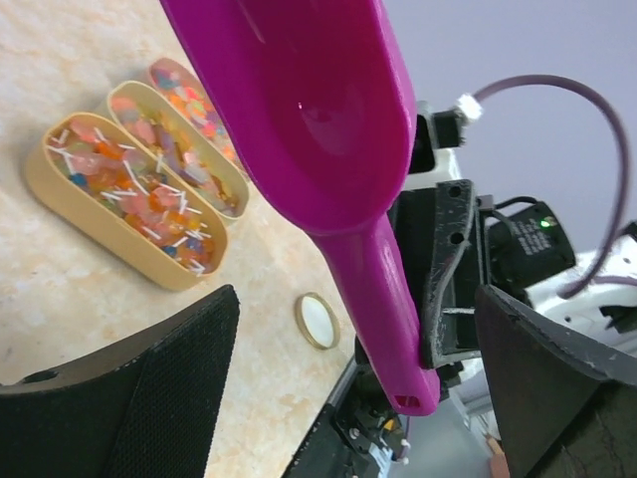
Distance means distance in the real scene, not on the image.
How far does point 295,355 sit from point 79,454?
0.494 metres

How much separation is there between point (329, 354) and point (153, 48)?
0.507 m

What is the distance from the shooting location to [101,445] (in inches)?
2.79

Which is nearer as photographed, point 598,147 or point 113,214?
point 113,214

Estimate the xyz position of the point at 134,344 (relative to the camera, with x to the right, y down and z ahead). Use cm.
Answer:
(-3.9, 2.3, 9.6)

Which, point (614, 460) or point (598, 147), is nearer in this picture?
point (614, 460)

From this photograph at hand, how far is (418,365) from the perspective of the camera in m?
0.174

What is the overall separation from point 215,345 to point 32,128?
394 millimetres

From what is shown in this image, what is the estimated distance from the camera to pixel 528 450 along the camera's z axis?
10.0 centimetres

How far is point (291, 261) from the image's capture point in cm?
64.6

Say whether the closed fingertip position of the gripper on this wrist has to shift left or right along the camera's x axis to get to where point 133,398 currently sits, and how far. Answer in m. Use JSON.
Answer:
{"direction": "left", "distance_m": 0.047}

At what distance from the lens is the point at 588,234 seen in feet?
2.358

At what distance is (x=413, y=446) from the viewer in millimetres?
648

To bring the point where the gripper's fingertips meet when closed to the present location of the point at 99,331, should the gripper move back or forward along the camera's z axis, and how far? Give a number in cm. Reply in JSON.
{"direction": "forward", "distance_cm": 21.8}

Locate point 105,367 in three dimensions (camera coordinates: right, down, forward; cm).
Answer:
(-3.9, 2.4, 8.2)

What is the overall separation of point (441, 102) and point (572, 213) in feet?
1.005

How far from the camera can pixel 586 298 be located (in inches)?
15.34

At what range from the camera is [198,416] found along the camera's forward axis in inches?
4.44

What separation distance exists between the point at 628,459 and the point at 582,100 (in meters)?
0.767

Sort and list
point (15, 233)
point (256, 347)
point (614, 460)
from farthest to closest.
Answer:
point (256, 347) > point (15, 233) > point (614, 460)

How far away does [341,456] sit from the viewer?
51.3 cm

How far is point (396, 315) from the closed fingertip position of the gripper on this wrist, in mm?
20

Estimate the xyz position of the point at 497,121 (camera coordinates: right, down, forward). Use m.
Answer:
(0.315, -0.206, 0.730)

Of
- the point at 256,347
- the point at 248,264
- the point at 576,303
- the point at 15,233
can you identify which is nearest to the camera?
the point at 15,233

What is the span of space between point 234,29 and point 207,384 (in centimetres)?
9.0

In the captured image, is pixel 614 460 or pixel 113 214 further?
pixel 113 214

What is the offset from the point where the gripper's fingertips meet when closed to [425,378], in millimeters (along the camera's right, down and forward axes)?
(32, 40, 31)
